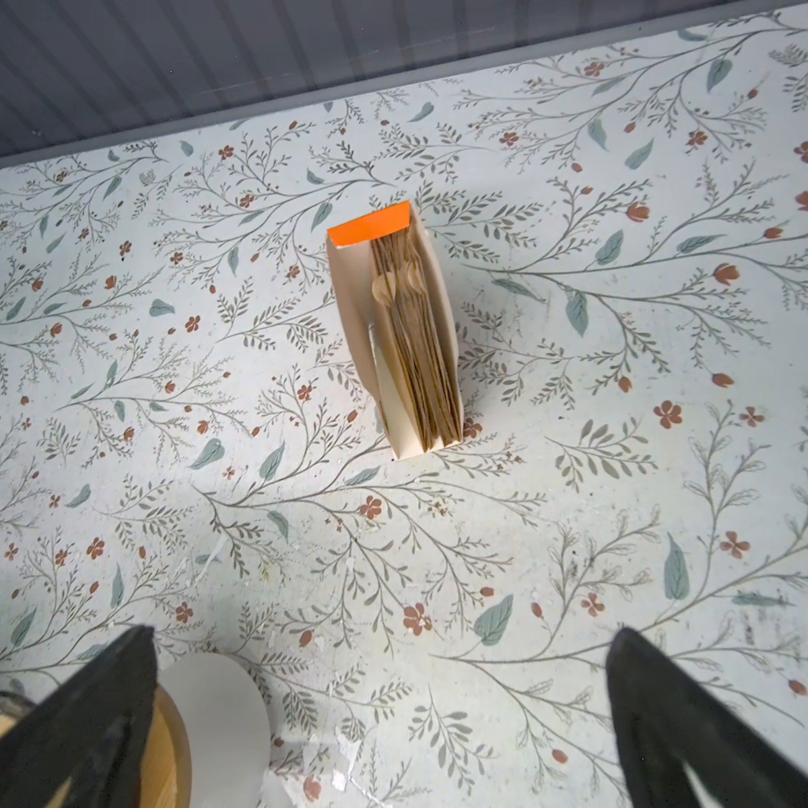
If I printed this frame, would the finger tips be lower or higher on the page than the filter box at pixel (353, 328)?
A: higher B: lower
B: lower
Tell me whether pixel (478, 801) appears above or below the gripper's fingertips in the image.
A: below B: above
A: below
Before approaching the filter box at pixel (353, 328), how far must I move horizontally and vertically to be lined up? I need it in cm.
Left 1.4 centimetres, up 0.0 centimetres.
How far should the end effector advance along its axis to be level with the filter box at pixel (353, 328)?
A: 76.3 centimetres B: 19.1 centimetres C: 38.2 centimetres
B: 19.1 centimetres
